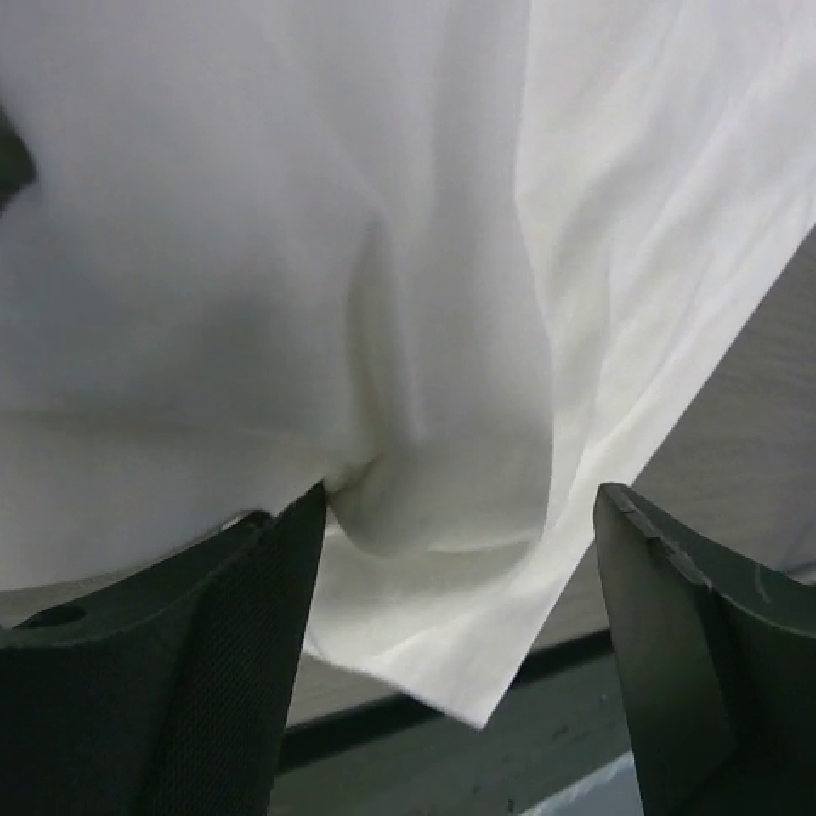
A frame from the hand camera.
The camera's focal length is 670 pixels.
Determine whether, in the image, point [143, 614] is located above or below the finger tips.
Below.
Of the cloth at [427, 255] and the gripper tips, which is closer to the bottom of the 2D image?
The gripper tips.
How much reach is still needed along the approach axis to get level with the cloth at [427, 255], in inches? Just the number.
1
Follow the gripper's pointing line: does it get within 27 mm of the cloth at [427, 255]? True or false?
False.
